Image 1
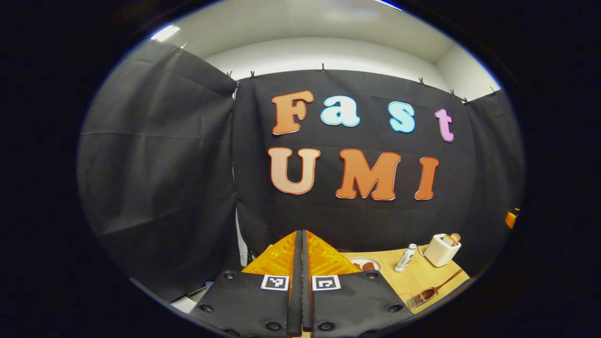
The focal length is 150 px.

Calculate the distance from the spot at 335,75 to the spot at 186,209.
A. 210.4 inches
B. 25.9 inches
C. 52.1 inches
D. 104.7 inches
C. 52.1 inches
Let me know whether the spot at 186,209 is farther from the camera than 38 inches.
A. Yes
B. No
B. No
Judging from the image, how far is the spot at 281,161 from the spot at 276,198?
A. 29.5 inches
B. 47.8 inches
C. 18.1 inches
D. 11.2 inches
D. 11.2 inches
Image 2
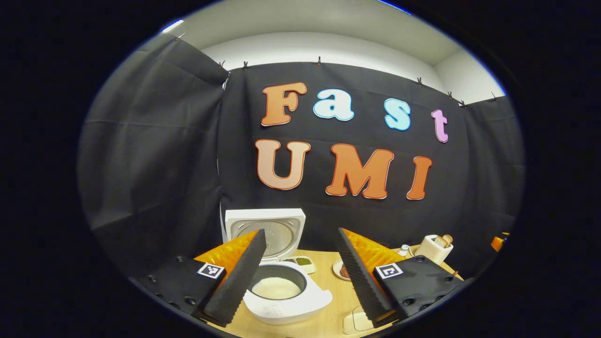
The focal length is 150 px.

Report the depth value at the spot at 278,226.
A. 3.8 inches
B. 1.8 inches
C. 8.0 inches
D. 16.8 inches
D. 16.8 inches
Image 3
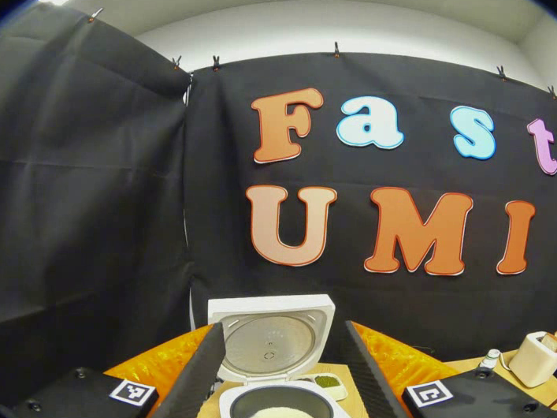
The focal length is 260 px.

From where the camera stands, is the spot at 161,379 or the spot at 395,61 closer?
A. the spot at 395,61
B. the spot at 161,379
B. the spot at 161,379
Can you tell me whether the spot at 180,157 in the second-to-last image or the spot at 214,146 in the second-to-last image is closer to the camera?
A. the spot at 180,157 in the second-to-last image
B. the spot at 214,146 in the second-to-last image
A. the spot at 180,157 in the second-to-last image
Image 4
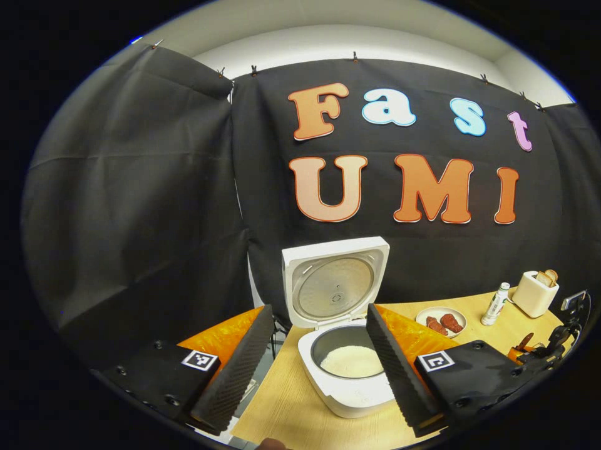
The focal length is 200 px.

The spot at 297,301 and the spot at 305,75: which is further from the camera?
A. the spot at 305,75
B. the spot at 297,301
A. the spot at 305,75
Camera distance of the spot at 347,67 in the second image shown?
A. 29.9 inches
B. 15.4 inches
A. 29.9 inches
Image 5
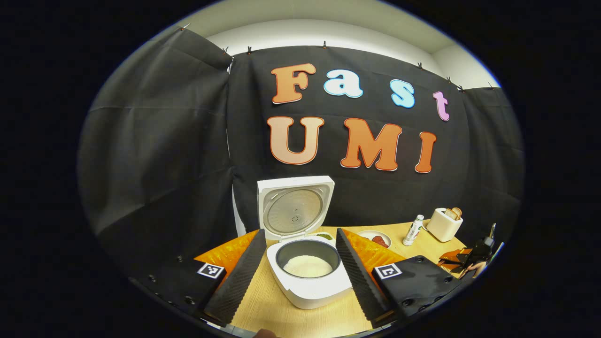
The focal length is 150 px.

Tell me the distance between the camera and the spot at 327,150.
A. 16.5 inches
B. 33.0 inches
B. 33.0 inches
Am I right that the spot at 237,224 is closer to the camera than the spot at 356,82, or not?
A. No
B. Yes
A. No
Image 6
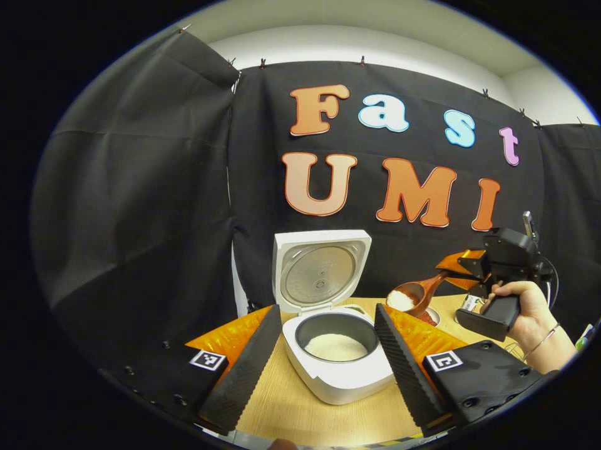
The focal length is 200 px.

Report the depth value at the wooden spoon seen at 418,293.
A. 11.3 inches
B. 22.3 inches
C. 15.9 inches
A. 11.3 inches
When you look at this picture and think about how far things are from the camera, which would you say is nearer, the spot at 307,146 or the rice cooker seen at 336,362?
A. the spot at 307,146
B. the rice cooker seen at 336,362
B. the rice cooker seen at 336,362
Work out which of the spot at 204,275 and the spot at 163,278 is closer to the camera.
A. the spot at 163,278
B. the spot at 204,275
A. the spot at 163,278
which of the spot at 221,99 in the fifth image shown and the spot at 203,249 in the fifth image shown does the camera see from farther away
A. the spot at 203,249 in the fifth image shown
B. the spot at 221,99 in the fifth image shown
B. the spot at 221,99 in the fifth image shown
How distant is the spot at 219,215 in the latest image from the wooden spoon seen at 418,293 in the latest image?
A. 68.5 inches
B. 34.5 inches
B. 34.5 inches
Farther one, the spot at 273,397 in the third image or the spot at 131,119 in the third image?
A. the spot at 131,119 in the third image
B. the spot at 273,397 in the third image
A. the spot at 131,119 in the third image
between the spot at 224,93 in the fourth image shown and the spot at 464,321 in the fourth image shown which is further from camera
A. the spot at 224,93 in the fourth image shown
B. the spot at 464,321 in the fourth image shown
A. the spot at 224,93 in the fourth image shown
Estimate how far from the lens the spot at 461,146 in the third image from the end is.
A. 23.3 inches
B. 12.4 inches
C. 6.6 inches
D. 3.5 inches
A. 23.3 inches
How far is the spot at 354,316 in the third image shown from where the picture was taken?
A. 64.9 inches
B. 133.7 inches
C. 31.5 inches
C. 31.5 inches
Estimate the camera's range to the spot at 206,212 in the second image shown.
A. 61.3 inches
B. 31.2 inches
B. 31.2 inches
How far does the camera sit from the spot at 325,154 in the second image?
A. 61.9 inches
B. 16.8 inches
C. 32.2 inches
C. 32.2 inches
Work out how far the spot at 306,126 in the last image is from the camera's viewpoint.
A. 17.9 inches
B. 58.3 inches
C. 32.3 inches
C. 32.3 inches
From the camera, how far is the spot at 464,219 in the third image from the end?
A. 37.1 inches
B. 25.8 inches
B. 25.8 inches
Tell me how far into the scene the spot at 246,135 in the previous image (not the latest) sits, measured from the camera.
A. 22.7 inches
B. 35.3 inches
B. 35.3 inches
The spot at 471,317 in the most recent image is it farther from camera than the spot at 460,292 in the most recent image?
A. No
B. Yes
A. No
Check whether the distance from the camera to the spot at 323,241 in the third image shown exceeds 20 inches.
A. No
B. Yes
B. Yes
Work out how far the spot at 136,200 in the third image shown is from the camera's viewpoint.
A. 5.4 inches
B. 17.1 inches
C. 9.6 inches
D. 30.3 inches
D. 30.3 inches
